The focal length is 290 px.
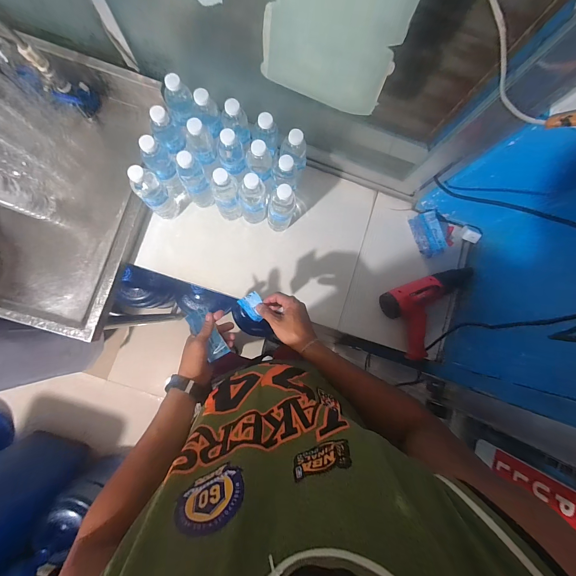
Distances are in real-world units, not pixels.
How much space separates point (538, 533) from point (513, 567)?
0.326 ft

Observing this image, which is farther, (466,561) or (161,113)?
(161,113)

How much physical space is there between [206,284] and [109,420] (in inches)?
52.04

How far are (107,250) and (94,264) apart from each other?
4.8 cm

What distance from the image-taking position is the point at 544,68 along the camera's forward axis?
0.405 m

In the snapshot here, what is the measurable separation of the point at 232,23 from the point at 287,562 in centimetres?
85.4

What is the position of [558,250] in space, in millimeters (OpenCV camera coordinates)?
(572, -78, 604)

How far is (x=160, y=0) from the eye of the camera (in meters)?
0.539

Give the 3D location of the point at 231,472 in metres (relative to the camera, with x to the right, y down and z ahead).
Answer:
(-0.058, 0.189, 0.293)

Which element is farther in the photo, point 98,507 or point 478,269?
point 478,269

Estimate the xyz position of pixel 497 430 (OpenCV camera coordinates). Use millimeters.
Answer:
(395, 268, 538)

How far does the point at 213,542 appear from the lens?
234mm

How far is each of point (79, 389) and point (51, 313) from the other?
1113mm

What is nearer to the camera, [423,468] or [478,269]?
[423,468]

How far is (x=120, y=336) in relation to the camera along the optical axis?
1.532 metres

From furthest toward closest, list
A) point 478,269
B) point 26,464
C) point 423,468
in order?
point 26,464
point 478,269
point 423,468

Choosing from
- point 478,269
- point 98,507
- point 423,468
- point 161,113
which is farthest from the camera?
point 478,269

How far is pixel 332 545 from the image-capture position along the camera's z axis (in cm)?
22.2

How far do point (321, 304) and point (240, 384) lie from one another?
380 mm

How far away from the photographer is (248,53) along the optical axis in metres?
0.626

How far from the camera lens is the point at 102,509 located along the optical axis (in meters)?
0.399

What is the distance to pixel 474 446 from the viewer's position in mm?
584

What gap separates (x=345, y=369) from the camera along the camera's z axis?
51.3cm
